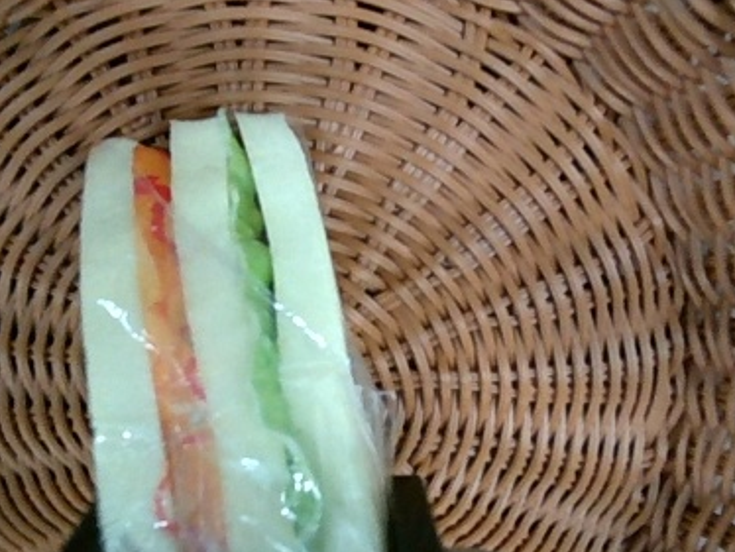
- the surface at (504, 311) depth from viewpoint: 19.8 centimeters.
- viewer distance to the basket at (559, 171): 18.8 centimeters.
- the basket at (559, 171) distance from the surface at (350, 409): 8.2 centimeters.
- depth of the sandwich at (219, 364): 14.6 centimeters.
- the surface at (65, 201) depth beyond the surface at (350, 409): 4.4 centimeters.
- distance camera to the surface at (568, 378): 20.4 centimeters.
